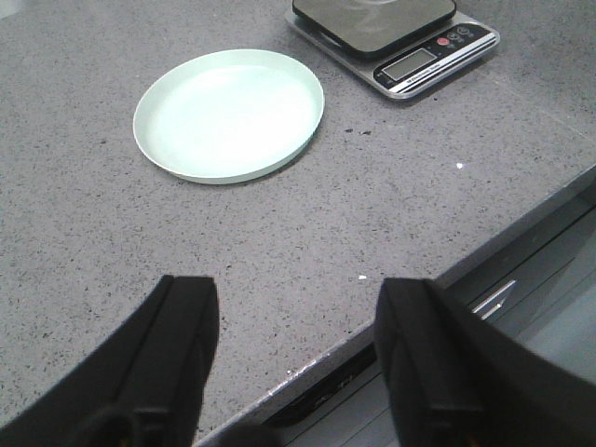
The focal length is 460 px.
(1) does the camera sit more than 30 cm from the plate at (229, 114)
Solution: Yes
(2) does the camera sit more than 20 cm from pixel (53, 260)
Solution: Yes
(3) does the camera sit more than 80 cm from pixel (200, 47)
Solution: No
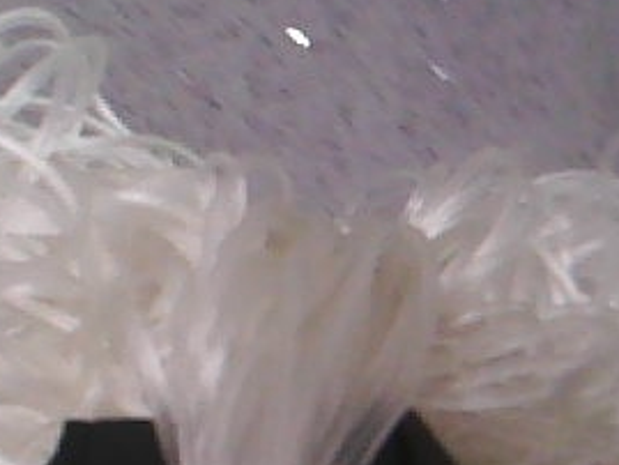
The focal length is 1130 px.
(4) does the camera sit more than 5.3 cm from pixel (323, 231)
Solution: Yes
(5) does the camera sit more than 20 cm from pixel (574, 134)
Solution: Yes
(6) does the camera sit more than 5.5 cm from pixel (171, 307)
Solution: Yes
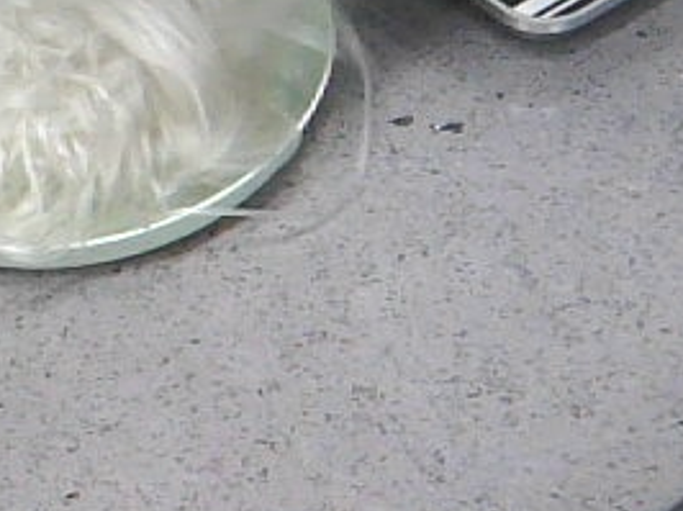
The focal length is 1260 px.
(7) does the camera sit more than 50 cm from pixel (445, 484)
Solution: No
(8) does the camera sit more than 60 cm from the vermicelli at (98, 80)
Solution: No
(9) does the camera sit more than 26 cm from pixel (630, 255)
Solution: Yes
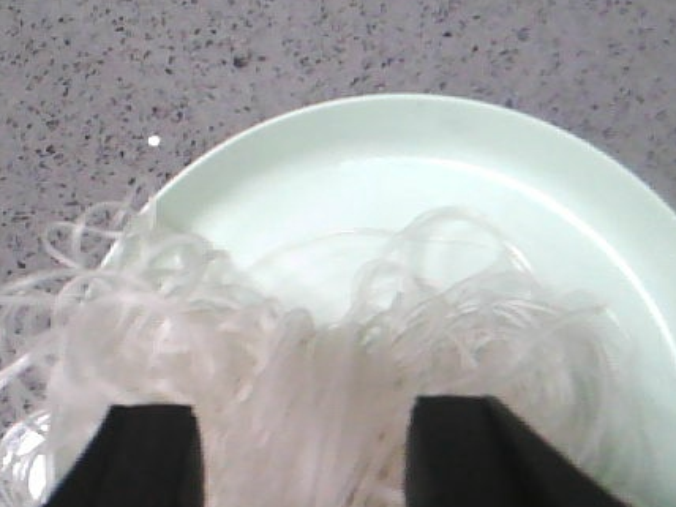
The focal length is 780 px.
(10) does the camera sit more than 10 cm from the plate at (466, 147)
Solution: Yes
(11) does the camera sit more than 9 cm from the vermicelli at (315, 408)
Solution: Yes
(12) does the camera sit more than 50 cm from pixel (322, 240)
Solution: No
